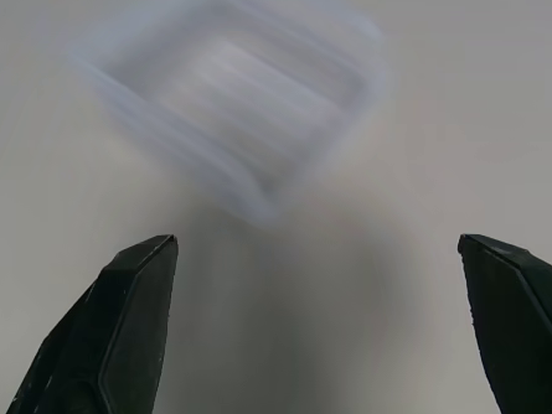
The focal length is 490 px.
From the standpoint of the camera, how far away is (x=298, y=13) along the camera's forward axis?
26.6 cm

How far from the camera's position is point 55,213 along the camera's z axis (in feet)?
0.642

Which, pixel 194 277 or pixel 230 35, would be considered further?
pixel 230 35

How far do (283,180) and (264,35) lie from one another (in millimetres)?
93

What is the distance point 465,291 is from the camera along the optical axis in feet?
0.634

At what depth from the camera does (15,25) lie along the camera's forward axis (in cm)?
25.2

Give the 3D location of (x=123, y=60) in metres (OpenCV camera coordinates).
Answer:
(-0.076, -0.073, 0.245)

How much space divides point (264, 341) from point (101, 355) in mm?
104

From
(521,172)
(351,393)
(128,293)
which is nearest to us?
(128,293)

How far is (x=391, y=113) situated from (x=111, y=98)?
134 mm

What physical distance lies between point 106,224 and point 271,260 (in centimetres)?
6.7

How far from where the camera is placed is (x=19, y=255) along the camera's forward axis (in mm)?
185

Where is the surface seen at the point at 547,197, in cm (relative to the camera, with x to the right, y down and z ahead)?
(12.4, -0.4, 22.1)

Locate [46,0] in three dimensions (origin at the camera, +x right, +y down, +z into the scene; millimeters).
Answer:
(-123, -110, 264)

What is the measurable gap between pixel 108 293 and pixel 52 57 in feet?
0.629

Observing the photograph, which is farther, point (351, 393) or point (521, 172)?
point (521, 172)

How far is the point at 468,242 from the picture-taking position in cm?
12.1

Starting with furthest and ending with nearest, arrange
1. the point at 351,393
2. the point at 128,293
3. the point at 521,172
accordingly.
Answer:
the point at 521,172 > the point at 351,393 > the point at 128,293

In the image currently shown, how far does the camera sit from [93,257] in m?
0.187

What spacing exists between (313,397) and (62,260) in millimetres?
106

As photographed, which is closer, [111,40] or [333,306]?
[333,306]

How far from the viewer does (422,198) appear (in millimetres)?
215

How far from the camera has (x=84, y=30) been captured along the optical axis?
0.834ft
